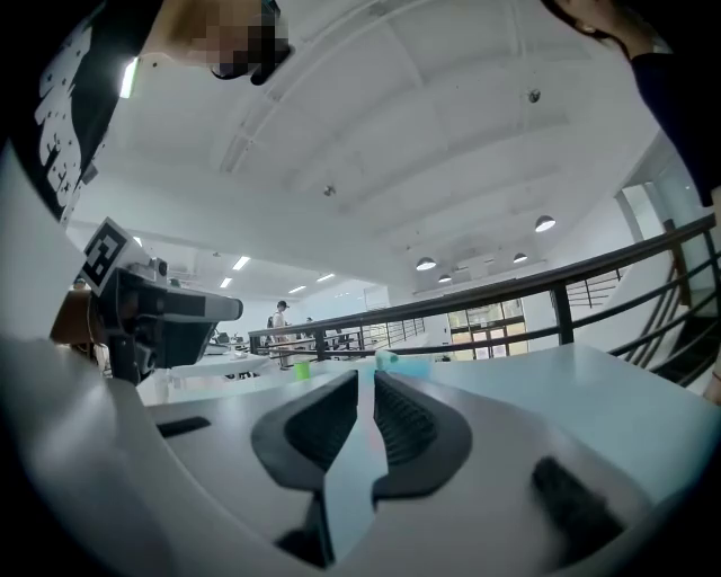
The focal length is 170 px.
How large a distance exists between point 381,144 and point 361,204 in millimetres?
1572

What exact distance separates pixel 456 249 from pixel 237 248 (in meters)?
6.792

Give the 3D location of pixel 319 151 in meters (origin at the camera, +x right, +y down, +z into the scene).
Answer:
(-0.727, -2.324, 2.335)

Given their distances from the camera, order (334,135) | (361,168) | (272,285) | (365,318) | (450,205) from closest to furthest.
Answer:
1. (365,318)
2. (334,135)
3. (361,168)
4. (450,205)
5. (272,285)

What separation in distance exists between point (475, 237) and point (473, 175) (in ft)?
9.021

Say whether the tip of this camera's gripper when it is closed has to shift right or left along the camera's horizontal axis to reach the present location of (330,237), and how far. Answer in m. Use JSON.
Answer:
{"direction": "left", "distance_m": 0.738}

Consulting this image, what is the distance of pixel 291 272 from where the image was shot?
5.334 meters

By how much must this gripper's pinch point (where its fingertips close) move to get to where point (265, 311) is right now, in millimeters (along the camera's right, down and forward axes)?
(-3654, 720, 5764)

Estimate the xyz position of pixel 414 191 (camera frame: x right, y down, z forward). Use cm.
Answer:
(119.5, -234.8, 358.8)

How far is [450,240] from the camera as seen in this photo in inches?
218.41

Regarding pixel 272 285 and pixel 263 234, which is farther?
pixel 272 285

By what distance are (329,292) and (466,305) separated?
5500mm

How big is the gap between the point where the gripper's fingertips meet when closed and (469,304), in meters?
0.732

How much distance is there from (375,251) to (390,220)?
1.086 m

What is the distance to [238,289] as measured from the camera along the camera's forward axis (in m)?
5.393

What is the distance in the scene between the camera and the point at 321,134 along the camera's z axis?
2.044 metres

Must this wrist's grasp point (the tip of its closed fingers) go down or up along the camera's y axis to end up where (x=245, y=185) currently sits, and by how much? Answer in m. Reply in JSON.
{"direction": "up", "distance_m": 1.854}

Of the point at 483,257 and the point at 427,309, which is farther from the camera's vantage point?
the point at 483,257

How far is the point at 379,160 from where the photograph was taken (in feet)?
9.106

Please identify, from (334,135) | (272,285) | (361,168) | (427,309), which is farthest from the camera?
(272,285)

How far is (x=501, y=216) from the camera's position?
4328 millimetres

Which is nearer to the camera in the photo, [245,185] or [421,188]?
[245,185]

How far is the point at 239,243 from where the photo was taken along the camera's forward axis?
2.210 m

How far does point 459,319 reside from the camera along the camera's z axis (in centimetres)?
749.4

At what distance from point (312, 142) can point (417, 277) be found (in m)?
6.464

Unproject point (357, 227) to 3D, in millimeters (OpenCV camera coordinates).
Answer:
(-152, -1823, 4689)

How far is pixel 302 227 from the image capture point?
3197 mm
